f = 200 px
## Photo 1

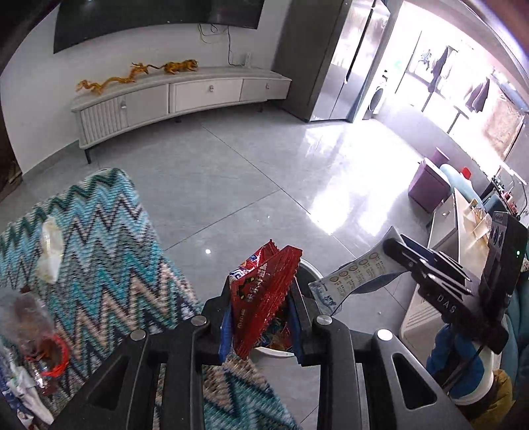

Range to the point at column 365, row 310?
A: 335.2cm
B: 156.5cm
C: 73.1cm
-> C
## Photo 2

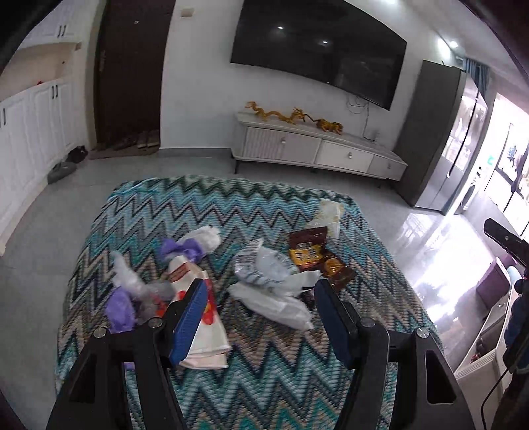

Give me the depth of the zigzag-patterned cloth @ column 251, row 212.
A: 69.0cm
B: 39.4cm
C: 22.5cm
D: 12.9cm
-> B
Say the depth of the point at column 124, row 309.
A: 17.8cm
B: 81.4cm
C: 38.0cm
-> A
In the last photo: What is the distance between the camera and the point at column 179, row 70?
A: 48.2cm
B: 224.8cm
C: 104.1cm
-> C
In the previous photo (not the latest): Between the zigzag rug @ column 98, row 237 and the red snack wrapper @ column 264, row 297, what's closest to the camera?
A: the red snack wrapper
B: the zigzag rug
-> A
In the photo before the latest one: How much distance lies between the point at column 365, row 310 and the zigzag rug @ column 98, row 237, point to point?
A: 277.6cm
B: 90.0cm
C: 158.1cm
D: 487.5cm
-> B
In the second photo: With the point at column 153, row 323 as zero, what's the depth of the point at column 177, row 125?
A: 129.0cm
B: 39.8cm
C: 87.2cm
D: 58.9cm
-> A
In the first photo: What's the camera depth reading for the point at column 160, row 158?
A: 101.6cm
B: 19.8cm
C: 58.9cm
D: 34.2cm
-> A
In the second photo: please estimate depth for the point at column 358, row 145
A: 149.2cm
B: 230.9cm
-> A
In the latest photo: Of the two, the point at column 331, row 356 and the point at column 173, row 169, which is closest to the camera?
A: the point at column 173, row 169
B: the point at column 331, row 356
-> B
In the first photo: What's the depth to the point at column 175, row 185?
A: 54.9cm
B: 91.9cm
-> B
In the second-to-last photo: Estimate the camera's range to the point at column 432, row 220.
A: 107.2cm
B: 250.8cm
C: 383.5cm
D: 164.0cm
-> A
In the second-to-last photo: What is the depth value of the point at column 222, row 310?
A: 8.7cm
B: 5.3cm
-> A
